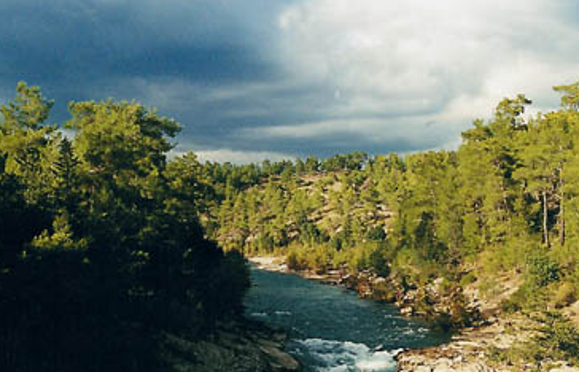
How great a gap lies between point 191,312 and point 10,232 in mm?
20254

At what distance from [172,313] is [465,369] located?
22783mm

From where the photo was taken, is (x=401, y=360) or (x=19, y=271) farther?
(x=401, y=360)

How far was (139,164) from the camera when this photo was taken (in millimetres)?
47207

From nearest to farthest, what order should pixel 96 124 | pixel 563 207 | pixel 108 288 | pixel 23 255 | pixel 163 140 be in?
pixel 23 255
pixel 108 288
pixel 96 124
pixel 163 140
pixel 563 207

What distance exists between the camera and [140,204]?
1839 inches

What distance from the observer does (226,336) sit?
5437cm

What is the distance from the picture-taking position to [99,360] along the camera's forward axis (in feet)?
125

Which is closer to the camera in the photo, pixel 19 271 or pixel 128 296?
pixel 19 271

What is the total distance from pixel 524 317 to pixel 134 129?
141ft

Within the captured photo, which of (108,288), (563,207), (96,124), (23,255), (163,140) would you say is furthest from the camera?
(563,207)

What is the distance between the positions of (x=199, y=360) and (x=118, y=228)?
13127 millimetres

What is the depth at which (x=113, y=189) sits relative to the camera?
146 feet

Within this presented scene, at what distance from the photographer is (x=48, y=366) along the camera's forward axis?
3485 cm

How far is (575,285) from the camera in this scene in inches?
2563

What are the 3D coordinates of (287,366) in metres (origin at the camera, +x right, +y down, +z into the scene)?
(-0.28, 15.29, 49.53)

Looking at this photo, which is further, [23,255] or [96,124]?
[96,124]

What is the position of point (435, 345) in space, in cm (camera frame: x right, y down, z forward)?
(1414, 1574, 5853)

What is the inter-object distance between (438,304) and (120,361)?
50601mm

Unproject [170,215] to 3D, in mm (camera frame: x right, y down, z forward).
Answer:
(-9952, 2489, 48886)

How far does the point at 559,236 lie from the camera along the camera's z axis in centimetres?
8071

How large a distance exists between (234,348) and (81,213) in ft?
64.2

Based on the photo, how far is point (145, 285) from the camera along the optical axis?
151 feet
